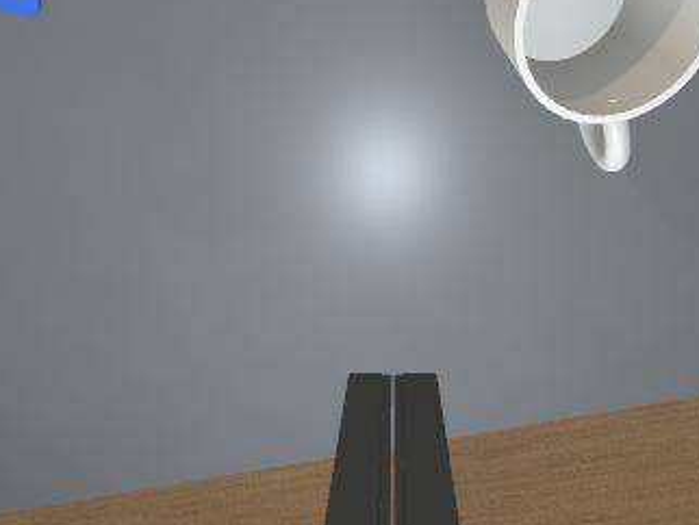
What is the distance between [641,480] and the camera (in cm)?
159.4

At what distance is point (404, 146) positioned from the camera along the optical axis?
0.962ft

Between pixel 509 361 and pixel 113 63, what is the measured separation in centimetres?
31.2

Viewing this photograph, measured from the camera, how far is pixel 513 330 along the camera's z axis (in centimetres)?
35.8

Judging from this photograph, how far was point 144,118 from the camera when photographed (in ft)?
0.995

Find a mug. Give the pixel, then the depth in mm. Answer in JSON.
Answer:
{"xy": [606, 11], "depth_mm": 239}

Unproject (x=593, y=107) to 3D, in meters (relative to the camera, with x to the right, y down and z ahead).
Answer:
(0.094, -0.060, 0.191)

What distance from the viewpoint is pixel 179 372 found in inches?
16.40

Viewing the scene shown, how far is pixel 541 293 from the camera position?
1.110 feet

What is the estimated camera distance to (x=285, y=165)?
0.309 m

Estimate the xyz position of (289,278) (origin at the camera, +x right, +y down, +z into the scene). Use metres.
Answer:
(-0.039, 0.011, 0.355)

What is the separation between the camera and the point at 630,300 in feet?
1.093
